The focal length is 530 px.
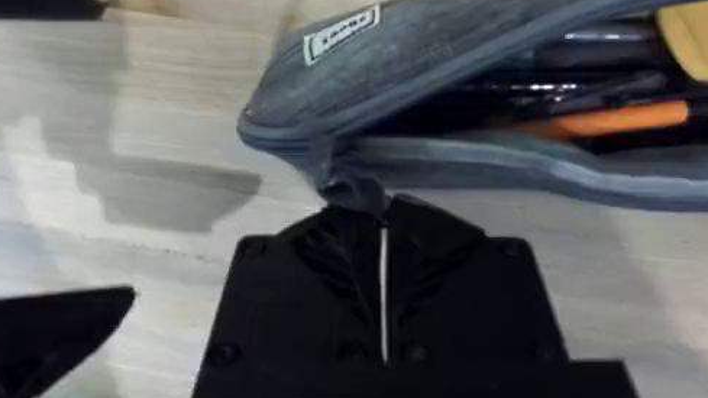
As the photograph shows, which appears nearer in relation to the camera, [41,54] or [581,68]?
[581,68]

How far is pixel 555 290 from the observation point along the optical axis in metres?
0.299

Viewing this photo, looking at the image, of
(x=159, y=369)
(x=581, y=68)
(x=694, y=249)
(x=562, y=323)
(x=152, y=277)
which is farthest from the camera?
(x=159, y=369)

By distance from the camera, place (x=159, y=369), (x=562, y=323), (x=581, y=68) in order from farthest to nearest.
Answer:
(x=159, y=369)
(x=562, y=323)
(x=581, y=68)

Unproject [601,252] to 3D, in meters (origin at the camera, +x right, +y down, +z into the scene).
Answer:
(0.136, 0.029, 0.286)

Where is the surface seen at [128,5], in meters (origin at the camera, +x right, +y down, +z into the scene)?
(-0.117, -0.101, 0.275)

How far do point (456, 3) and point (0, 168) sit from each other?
0.932ft

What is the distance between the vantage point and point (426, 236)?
0.175 metres

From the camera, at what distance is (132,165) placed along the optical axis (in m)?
0.309

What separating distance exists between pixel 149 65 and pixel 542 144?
0.679 feet

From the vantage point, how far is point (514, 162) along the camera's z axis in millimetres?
193

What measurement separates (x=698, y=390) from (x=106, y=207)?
14.43 inches

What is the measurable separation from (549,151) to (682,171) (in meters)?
0.059

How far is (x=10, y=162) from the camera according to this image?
321 mm

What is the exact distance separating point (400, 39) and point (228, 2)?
0.114 meters

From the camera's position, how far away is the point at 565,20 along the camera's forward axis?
0.157 m

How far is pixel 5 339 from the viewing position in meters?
0.177

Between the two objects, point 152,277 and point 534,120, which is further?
point 152,277

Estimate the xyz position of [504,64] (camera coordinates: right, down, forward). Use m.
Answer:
(0.065, -0.058, 0.223)

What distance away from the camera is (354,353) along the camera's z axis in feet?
0.443

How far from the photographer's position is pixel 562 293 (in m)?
0.299

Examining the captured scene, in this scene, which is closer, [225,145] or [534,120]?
[534,120]

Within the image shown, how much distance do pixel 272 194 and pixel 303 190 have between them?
0.018 meters
